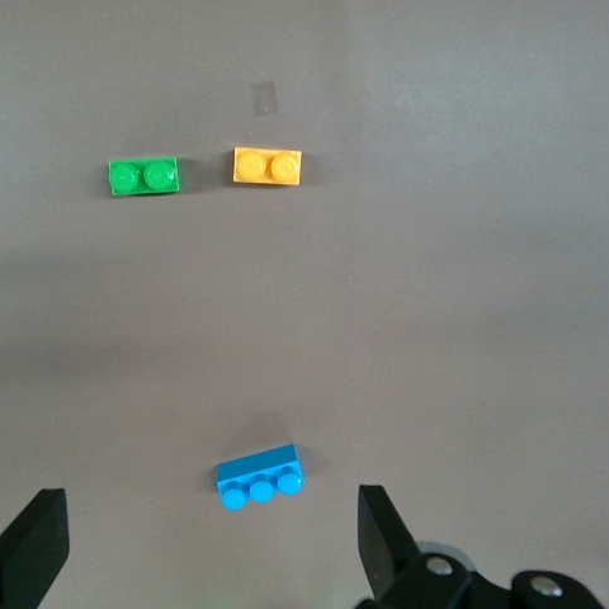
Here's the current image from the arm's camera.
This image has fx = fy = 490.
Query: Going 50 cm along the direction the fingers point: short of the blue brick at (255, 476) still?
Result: No
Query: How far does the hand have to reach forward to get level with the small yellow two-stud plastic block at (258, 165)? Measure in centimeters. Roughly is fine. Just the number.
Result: 30
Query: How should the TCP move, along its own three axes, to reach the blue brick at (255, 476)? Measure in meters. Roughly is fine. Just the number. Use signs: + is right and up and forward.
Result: [0.02, -0.15, 0.36]
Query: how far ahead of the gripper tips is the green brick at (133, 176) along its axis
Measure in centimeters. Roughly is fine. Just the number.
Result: 29
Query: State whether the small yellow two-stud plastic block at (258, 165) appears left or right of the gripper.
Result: right
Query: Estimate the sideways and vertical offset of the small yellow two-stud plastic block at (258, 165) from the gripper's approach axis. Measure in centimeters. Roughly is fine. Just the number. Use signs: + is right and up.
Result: [2, 17]
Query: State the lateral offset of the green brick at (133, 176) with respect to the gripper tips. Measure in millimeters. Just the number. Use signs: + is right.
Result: -91
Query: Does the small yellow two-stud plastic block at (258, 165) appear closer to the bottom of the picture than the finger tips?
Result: No
